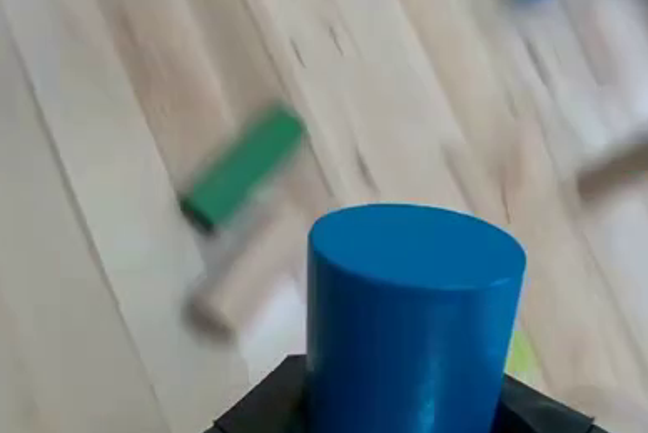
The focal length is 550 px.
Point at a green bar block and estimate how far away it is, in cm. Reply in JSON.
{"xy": [239, 169], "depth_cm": 26.7}
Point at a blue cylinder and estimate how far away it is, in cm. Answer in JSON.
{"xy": [415, 266], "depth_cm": 7.1}
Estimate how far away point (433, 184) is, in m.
0.318
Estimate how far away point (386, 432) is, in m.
0.075
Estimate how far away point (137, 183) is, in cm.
26.3
